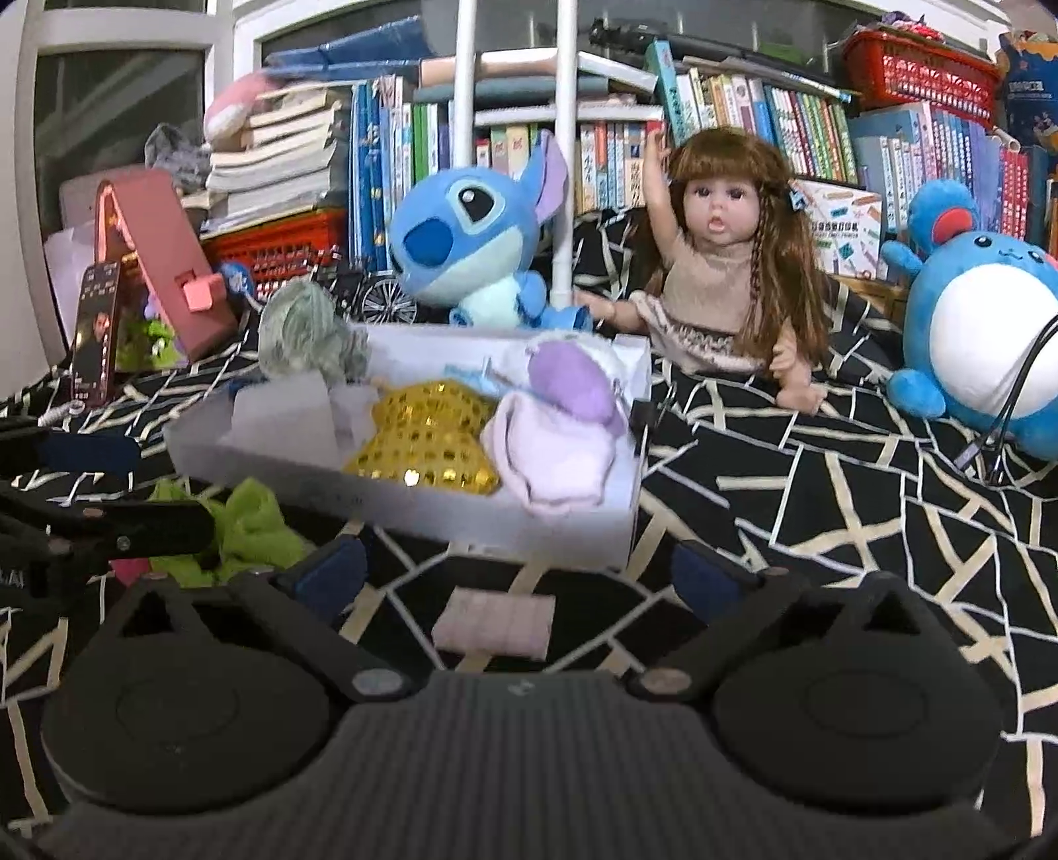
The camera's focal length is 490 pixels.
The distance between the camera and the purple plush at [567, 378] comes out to 270 mm.
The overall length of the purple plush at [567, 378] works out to 59 mm.
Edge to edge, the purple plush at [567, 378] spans 33 mm.
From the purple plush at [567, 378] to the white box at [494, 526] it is 96 mm.
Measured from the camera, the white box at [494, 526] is 218 mm away.
